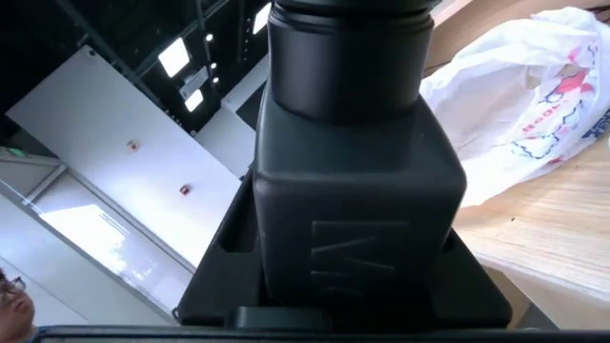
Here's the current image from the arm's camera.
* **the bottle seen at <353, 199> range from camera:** 55 mm
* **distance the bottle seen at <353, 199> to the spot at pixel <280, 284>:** 28 mm
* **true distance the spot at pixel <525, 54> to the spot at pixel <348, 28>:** 567 mm
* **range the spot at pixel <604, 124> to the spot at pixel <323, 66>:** 425 mm
